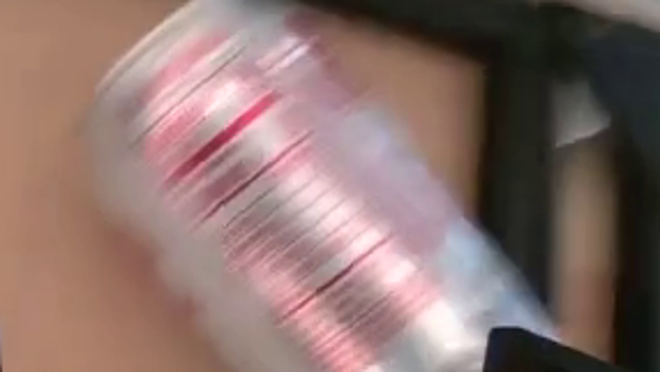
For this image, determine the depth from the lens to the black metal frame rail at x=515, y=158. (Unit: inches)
Around 9.9 in
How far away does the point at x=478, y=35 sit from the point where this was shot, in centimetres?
Around 26.2 cm
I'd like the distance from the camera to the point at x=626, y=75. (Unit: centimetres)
Around 27.0 cm
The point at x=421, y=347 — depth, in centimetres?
Around 16.7 cm
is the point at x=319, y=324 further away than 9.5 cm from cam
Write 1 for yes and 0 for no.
1
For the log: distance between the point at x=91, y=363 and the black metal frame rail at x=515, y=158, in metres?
Around 0.145 m
